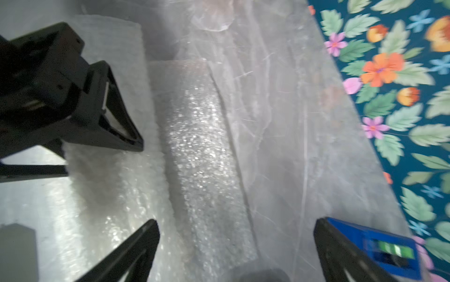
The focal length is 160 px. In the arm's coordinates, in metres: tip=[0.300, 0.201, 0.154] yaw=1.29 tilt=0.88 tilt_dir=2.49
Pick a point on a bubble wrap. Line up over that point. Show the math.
Bubble wrap: pixel (207, 195)
Going straight down, the gripper lands at: (191, 209)
Error right in the picture ~ 0.022 m
Error up in the picture ~ 0.018 m
Picture right, in the arm's axes = (cos(yaw), sin(yaw)) = (cos(1.29), sin(1.29)) = (0.277, 0.961)
Picture up, in the arm's axes = (-sin(yaw), cos(yaw)) = (-0.961, 0.277)
Move = error right * picture right + error up * picture up = 0.022 * (0.277, 0.961) + 0.018 * (-0.961, 0.277) = (-0.011, 0.026) m
Goal = tip + move = (0.300, 0.201) + (-0.011, 0.026) = (0.289, 0.227) m
Length of the move = sqrt((-0.011)**2 + 0.026**2) = 0.028 m
Lined up before the move (within 0.02 m)? 0.028 >= 0.02, so no
